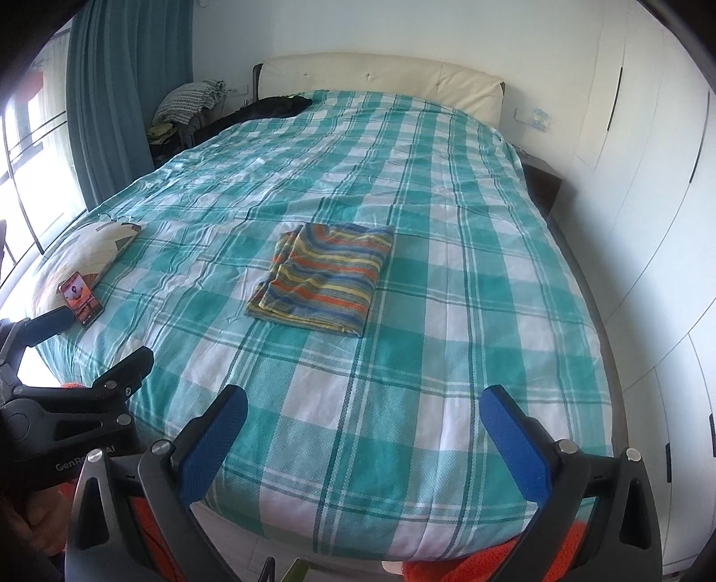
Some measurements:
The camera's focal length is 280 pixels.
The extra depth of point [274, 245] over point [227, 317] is 12.7 cm.
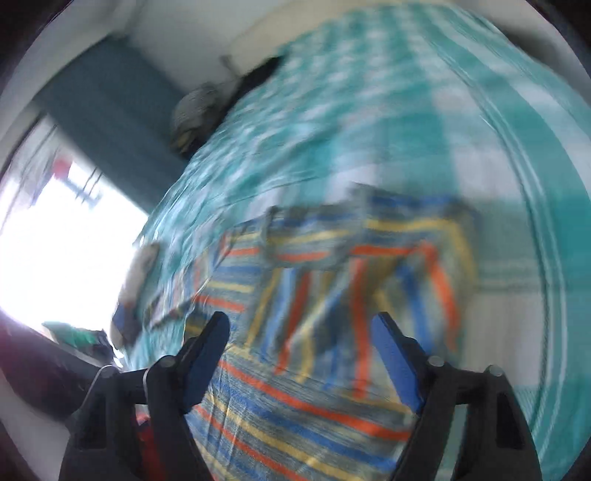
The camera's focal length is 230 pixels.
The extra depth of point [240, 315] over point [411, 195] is 5.8 cm.
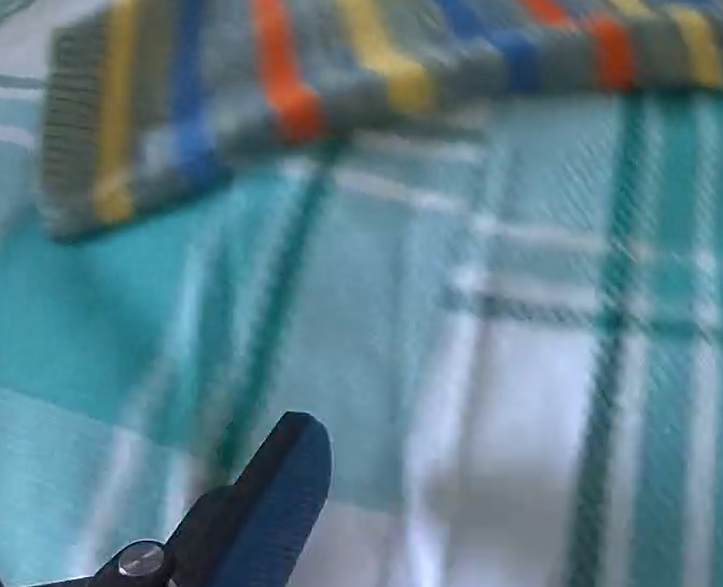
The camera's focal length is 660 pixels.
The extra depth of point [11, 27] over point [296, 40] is 4.1 cm.
